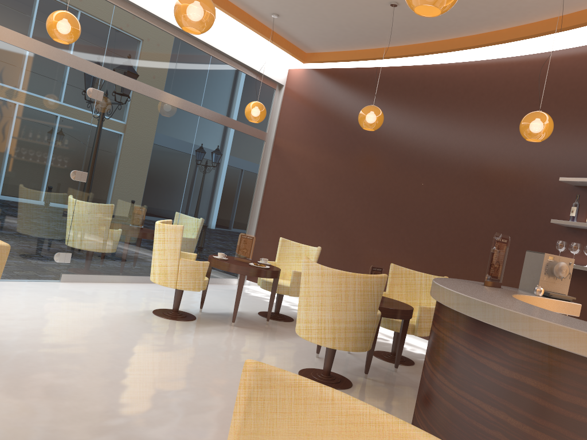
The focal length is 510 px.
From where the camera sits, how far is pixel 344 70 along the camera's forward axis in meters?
8.05

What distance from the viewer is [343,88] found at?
8018 mm

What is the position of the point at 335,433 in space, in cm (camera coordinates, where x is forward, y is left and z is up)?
(101, -8, -43)

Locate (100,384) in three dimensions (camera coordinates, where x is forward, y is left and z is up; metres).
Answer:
(3.33, 1.27, -1.08)

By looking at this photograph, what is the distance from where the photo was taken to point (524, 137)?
489cm

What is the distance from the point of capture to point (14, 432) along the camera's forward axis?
2.54 meters

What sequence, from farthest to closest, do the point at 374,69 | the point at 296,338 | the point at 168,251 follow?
the point at 374,69, the point at 296,338, the point at 168,251

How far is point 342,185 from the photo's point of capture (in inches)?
308

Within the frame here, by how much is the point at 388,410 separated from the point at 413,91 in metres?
4.77

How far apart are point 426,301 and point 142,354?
3220mm

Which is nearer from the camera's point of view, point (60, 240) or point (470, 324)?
point (470, 324)

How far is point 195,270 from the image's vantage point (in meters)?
5.32

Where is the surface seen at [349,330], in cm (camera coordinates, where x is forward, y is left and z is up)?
(407, -45, -89)

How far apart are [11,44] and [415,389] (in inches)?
208

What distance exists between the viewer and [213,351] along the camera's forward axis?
15.0 ft

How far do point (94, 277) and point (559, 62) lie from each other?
242 inches

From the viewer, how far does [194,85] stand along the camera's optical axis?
7265 millimetres

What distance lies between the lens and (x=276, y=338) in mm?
5502

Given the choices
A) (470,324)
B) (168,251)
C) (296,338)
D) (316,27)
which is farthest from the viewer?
(316,27)

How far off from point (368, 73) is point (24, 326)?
19.1 feet

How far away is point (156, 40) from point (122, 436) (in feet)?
17.5

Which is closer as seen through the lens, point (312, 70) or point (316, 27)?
point (316, 27)

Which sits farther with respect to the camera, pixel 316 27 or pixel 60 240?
pixel 316 27
